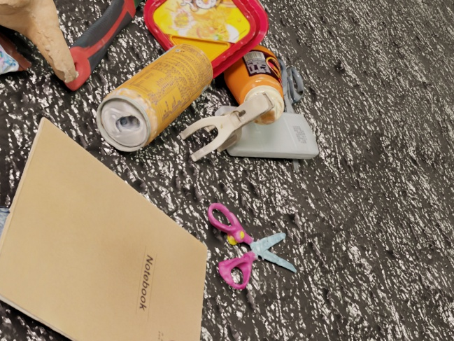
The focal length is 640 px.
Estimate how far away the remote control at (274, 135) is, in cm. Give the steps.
Opposite edges: (226, 149), (318, 149)
Real span parallel to the image plane ≈ 10.8 cm
Apparent span = 318 − 226 = 92 px
Depth = focal length × real span ÷ apparent span = 640 × 10.8 ÷ 92 = 75.1 cm
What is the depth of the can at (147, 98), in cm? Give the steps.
Opposite edges: (104, 139), (205, 55)
Real span parallel to the image plane ≈ 12.9 cm
Apparent span = √((205 − 104)² + (139 − 55)²) = 131 px
Depth = focal length × real span ÷ apparent span = 640 × 12.9 ÷ 131 = 63.0 cm
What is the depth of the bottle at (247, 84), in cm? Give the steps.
Opposite edges: (237, 61), (280, 116)
Real span parallel to the image plane ≈ 7.8 cm
Apparent span = √((280 − 237)² + (116 − 61)²) = 70 px
Depth = focal length × real span ÷ apparent span = 640 × 7.8 ÷ 70 = 71.3 cm
